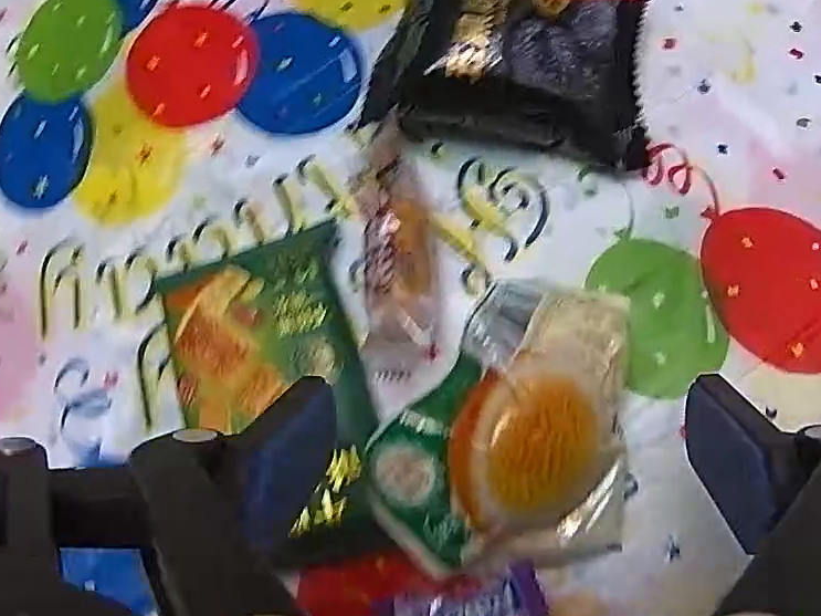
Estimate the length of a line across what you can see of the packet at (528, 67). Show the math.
Actual size ≈ 6.8 cm
Edges: (388, 41), (636, 87)
Size in the image = √((636 − 388)² + (87 − 41)²) = 252 px
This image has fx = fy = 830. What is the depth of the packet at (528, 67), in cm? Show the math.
Distance from the camera = focal length × actual size / size in the image = 830 × 6.8 / 252 = 22.4 cm
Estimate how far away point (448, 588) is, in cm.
17.5
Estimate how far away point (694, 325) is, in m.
0.204
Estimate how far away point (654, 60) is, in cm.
24.1
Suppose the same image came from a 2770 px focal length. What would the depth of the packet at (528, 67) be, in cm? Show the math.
Distance from the camera = focal length × actual size / size in the image = 2770 × 6.8 / 252 = 74.7 cm
